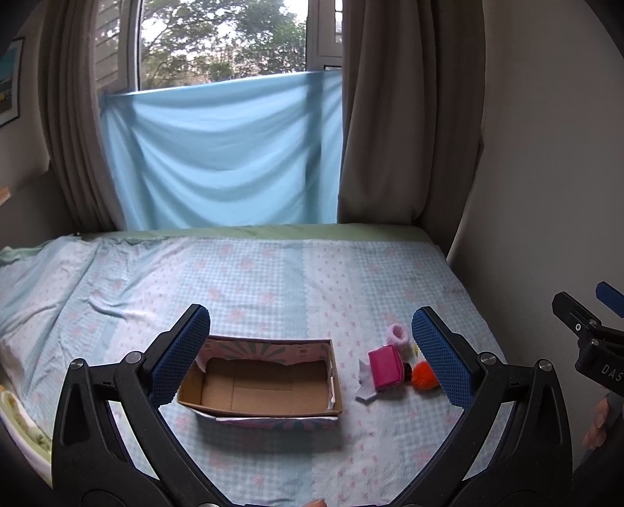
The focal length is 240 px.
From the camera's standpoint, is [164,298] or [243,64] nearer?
[164,298]

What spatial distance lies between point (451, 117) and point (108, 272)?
1.500 metres

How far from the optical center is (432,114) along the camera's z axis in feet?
2.408

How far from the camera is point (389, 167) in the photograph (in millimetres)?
854

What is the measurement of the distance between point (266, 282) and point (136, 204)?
1000 millimetres

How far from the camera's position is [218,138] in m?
0.964

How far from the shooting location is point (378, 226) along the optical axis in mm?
1011

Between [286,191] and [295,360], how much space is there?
0.828 m

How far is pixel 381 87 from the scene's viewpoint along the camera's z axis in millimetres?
693

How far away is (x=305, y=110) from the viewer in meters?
0.935

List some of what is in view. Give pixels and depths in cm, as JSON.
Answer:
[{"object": "cardboard box", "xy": [265, 384], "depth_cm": 47.0}, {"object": "bed", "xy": [273, 281], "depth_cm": 74.2}]

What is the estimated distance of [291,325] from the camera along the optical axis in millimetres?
614

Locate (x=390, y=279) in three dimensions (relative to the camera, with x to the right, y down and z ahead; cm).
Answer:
(25.1, 12.9, 74.8)

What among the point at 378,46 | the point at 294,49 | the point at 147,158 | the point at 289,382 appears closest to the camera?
the point at 289,382

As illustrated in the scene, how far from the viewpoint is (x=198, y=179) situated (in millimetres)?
1061

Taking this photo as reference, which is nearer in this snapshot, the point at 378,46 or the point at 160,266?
the point at 378,46

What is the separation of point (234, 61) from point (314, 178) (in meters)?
0.682

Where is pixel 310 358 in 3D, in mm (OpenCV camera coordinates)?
(-6, 276, 513)
